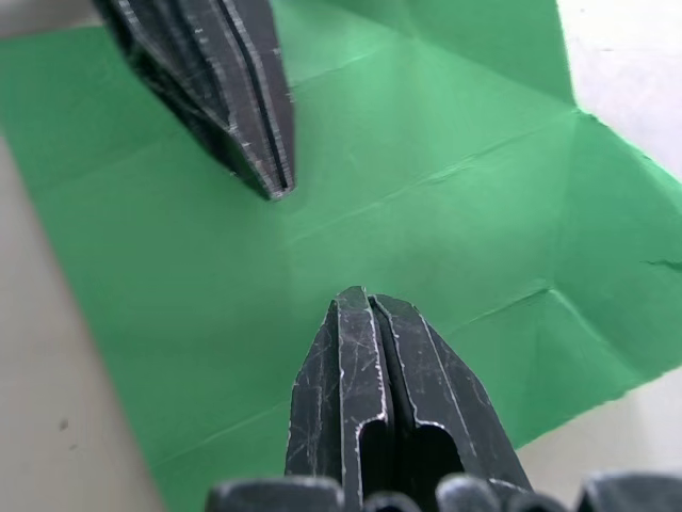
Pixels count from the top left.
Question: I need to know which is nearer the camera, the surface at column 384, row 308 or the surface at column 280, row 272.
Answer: the surface at column 384, row 308

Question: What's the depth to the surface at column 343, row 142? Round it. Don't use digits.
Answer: twelve centimetres

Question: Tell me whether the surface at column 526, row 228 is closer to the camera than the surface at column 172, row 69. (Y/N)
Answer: N

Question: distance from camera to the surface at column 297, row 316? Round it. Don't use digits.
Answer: eleven centimetres

